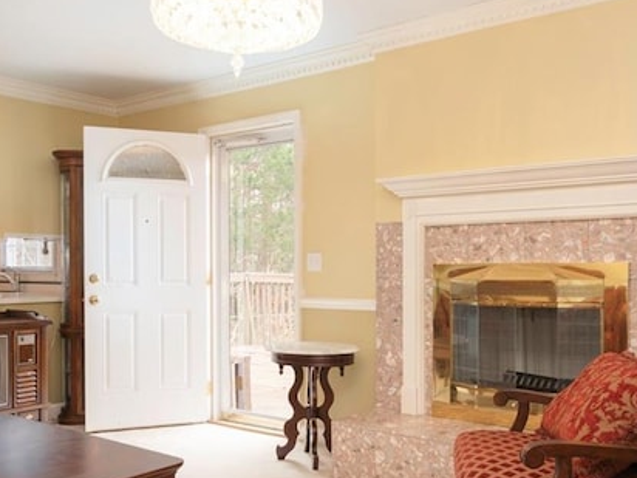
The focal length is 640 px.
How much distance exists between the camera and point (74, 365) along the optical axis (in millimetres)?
4853

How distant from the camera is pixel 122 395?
460 cm

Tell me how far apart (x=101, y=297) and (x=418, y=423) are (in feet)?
8.16

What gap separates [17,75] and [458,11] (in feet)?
10.5

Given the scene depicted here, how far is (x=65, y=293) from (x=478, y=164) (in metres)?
3.30

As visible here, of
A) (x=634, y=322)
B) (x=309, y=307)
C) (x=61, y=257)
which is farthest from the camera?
(x=61, y=257)

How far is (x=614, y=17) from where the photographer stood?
3111 millimetres

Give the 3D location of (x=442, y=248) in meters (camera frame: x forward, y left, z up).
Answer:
(3.59, -0.70, -0.05)

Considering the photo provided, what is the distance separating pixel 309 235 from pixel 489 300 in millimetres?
1399

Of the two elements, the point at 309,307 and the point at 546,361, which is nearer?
the point at 546,361

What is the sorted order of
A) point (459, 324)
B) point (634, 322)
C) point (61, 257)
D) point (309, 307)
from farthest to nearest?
1. point (61, 257)
2. point (309, 307)
3. point (459, 324)
4. point (634, 322)

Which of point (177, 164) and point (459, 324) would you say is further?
point (177, 164)

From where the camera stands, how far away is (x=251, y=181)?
4.97 meters

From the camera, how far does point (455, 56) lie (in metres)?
3.59

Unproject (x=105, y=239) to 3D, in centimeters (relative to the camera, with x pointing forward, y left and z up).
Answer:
(465, 152, 0)

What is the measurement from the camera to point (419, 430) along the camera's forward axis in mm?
3219

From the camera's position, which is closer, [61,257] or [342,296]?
[342,296]

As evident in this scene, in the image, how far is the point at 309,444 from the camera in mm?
3847

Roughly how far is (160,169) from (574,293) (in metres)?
3.06

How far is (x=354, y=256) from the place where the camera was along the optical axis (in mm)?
4140

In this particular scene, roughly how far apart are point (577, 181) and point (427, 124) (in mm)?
929

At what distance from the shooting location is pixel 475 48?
11.6 feet

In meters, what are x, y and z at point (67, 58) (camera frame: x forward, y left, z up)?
(4.41, 1.68, 1.20)
